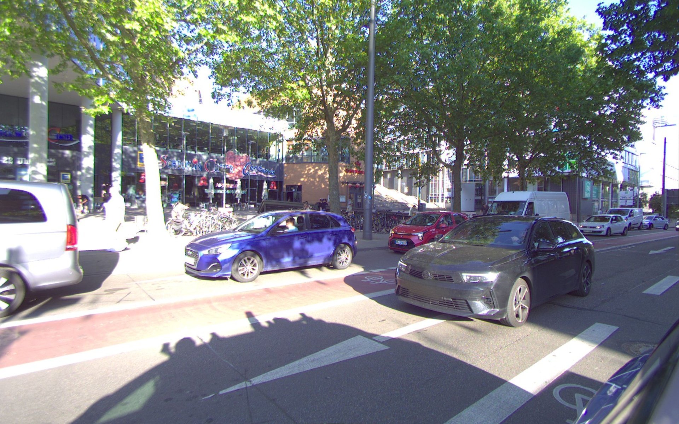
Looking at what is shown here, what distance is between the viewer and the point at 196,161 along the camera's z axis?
3971cm

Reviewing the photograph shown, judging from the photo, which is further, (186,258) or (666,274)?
(666,274)

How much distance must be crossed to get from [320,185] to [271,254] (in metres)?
37.8

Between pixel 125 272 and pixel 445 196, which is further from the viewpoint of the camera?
pixel 445 196

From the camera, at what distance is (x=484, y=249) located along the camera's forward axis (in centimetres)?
497

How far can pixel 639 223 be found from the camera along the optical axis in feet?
105

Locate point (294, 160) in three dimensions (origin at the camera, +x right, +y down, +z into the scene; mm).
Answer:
(-5322, -6007, 46243)

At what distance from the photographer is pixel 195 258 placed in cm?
714

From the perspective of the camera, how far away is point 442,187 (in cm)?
7130

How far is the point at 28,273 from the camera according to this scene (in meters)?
4.94

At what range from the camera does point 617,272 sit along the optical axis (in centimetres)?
848

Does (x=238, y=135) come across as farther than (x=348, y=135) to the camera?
Yes

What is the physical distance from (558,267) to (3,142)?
40612mm

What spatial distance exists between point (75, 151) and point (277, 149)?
2322cm

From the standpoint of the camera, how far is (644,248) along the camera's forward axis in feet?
48.3

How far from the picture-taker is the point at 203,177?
40105 millimetres

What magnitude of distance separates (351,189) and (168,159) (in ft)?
77.8

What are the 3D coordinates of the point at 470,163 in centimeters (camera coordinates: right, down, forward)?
(1319, -418, 3422)

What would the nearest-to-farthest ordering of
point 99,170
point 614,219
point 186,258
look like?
point 186,258 < point 614,219 < point 99,170

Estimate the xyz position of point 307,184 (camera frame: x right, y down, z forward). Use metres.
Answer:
(-3.55, -2.95, 45.27)

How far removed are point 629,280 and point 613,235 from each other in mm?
17591

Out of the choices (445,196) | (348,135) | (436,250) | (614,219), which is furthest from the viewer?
(445,196)

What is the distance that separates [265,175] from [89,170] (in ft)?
67.7
